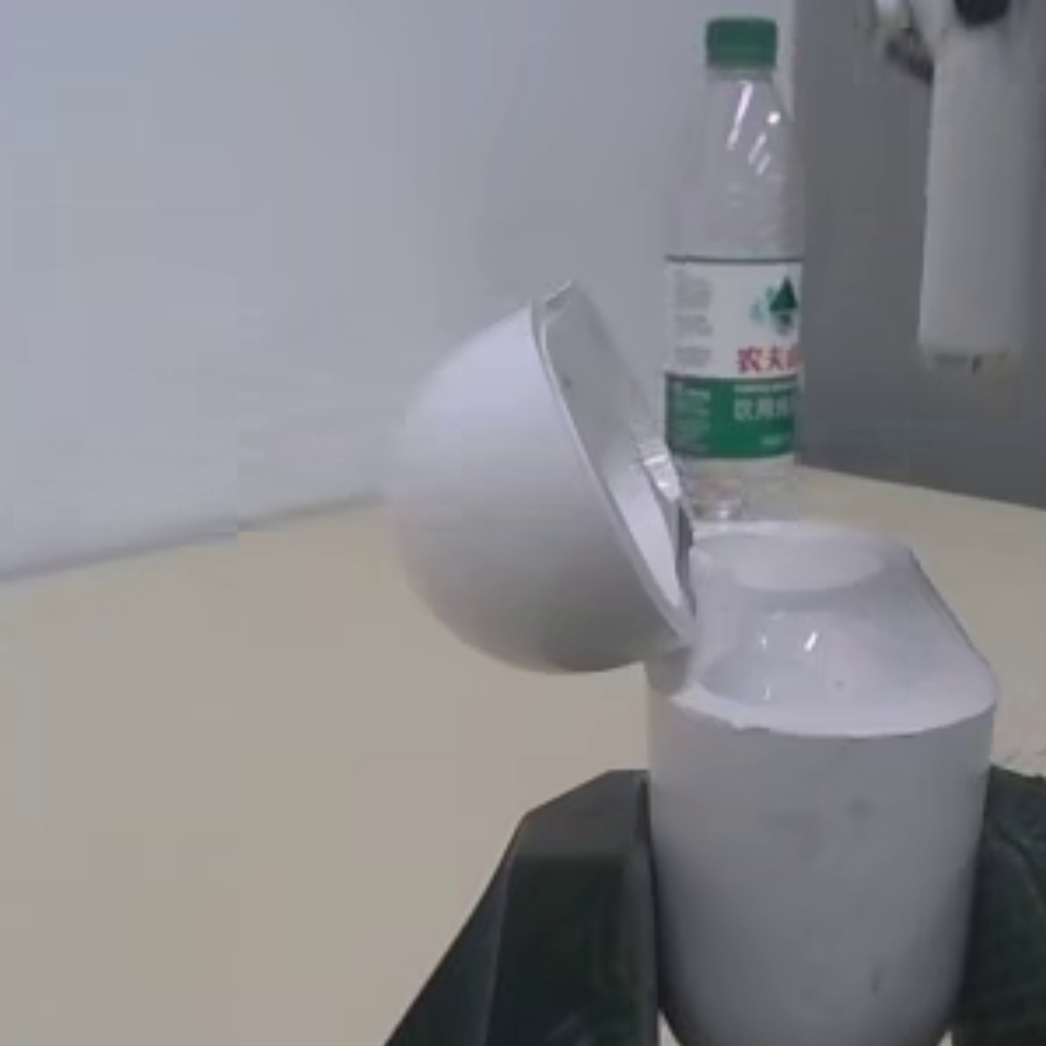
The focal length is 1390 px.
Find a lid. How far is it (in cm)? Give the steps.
Location: (540, 540)
Endpoints: (476, 336), (586, 668)
Span in pixels = sqrt((586 - 476)^2 + (668 - 336)^2) = 350 px
Actual span: about 2.0 cm
Depth = focal length * actual span / span in pixels = 1390 * 2.0 / 350 = 7.9 cm
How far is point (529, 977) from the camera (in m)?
0.070
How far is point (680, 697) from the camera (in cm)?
7.9
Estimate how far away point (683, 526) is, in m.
0.087
